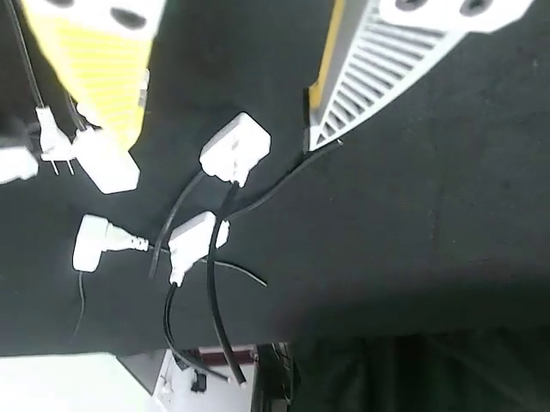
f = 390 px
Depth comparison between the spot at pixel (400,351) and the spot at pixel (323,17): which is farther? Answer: The spot at pixel (400,351).
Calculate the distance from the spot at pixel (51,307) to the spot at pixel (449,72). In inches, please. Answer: 17 inches.
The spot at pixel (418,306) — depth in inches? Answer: 16 inches.
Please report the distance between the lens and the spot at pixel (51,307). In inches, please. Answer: 17 inches.
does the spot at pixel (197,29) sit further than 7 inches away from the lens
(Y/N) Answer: Y.
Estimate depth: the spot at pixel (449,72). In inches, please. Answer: 10 inches.
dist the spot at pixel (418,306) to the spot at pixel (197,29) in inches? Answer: 13 inches.
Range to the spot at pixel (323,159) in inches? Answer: 12 inches.
